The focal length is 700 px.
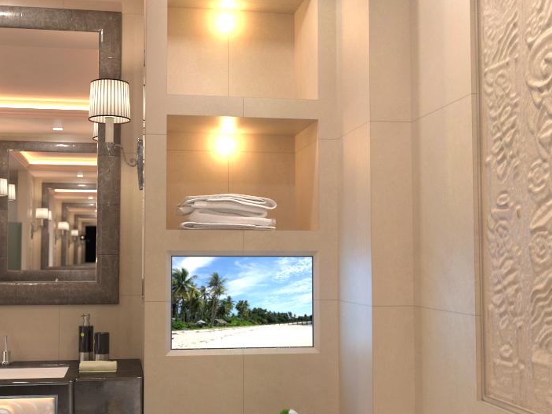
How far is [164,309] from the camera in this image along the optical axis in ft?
8.56

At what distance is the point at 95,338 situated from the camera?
111 inches

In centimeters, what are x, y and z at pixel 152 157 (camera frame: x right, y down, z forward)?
(-47, -19, 264)

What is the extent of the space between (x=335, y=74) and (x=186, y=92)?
2.22 feet

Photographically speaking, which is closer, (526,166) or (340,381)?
(526,166)

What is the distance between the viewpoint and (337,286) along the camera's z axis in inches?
109

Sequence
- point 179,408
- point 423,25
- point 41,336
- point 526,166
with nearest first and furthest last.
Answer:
1. point 526,166
2. point 423,25
3. point 179,408
4. point 41,336

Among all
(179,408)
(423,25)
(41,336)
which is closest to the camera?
(423,25)

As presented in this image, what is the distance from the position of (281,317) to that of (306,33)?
3.96ft

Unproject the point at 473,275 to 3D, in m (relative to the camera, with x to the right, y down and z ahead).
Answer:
(0.56, 0.20, 2.04)

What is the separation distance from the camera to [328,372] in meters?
2.73

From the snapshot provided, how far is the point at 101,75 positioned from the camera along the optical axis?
3078 millimetres

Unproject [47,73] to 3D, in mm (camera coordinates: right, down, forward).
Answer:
(-1014, -594, 3039)

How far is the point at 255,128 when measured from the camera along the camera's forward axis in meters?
2.98

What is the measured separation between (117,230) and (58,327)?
49cm

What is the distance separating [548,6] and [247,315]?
1518 mm

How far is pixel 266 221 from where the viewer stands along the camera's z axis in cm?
274

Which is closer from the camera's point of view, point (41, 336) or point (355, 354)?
point (355, 354)

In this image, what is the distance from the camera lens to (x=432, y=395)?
2.28 metres

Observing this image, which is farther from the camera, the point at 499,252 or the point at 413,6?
the point at 413,6

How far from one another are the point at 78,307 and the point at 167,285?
619mm

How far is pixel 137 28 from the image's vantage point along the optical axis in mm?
3162

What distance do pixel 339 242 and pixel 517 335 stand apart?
1.00 metres
